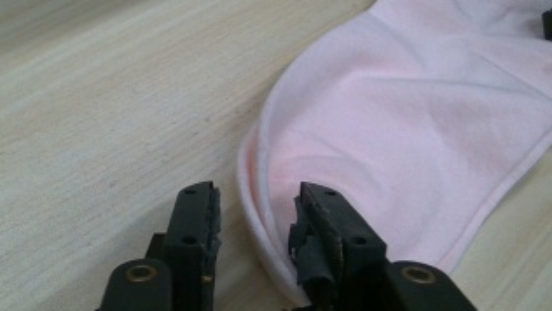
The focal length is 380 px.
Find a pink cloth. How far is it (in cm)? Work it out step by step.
Position in the image: (418, 110)
Opposite edges: (318, 42), (487, 215)
Apparent size = √((487 − 318)² + (215 − 42)²) = 242 px
True size ≈ 7.4 cm
Depth = focal length × true size ÷ apparent size = 380 × 7.4 ÷ 242 = 11.6 cm
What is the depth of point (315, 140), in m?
0.11
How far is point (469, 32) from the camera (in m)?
0.16
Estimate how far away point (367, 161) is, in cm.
11.1
